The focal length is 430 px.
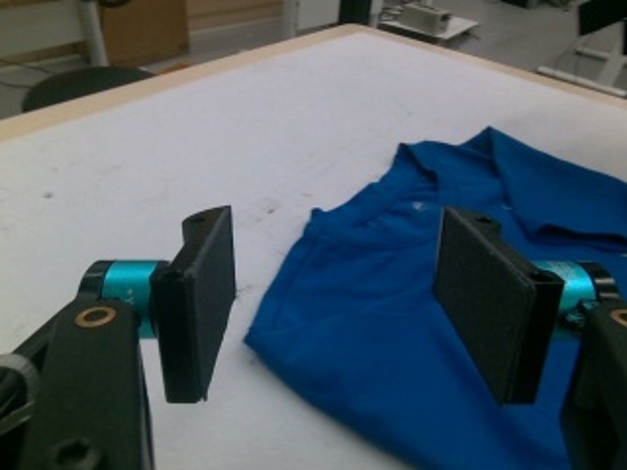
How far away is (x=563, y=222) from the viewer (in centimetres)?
30.4

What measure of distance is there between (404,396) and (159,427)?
0.105 metres

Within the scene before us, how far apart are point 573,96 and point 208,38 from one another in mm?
2521

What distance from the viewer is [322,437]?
177mm

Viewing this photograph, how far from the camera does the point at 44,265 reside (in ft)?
0.765

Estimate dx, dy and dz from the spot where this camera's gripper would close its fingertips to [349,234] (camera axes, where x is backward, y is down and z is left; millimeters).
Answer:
(-154, -3, -16)

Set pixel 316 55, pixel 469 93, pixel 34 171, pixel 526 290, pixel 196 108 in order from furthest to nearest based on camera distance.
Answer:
pixel 316 55 → pixel 469 93 → pixel 196 108 → pixel 34 171 → pixel 526 290

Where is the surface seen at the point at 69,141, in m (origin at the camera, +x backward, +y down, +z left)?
(-0.334, -0.075, 0.197)

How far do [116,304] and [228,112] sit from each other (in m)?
0.355

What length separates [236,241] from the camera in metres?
0.263

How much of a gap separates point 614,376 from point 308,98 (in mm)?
410

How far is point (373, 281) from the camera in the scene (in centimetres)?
24.4

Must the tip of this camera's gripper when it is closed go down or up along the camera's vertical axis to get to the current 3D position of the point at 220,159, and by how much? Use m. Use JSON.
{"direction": "up", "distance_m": 0.061}

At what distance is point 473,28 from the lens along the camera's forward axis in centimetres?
318.0

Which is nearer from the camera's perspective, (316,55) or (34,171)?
(34,171)

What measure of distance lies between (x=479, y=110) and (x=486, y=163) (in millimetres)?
123

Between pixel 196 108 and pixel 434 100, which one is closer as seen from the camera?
pixel 196 108

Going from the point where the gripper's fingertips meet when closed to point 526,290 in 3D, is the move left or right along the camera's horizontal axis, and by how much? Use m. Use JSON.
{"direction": "right", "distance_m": 0.031}

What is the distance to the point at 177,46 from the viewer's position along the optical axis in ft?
7.584

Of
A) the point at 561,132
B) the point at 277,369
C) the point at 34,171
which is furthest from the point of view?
the point at 561,132

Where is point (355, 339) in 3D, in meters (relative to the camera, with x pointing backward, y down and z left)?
(-0.206, 0.050, -0.020)

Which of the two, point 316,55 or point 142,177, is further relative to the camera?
point 316,55

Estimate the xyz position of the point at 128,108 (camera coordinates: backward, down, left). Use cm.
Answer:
(-38.8, -11.8, 17.2)

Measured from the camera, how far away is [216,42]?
8.346ft

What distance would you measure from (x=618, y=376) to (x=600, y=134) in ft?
1.522

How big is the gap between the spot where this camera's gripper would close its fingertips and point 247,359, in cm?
11.2

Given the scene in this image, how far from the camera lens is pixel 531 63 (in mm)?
2654
